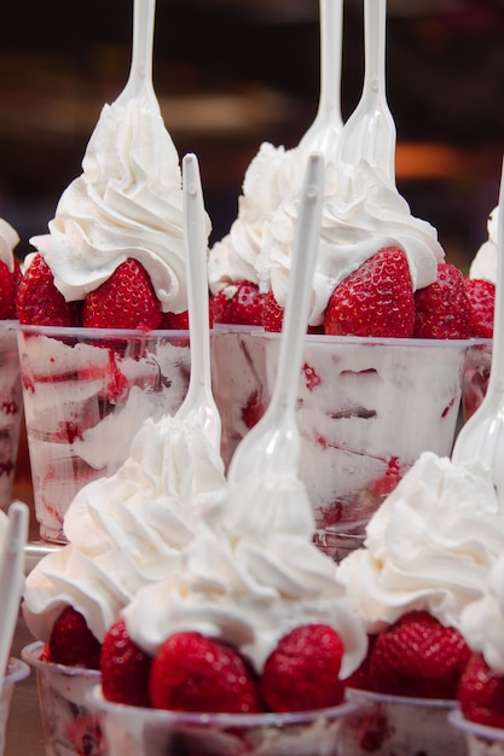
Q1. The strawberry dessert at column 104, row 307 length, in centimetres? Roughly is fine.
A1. 19 centimetres

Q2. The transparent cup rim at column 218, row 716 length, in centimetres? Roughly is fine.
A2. 8 centimetres

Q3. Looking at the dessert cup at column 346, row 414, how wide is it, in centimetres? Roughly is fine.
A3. 10 centimetres

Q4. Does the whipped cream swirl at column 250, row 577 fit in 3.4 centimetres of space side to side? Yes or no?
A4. No

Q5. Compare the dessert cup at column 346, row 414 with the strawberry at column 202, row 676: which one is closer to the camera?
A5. The strawberry

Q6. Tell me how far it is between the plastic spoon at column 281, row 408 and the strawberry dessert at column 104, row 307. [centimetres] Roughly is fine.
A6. 16 centimetres

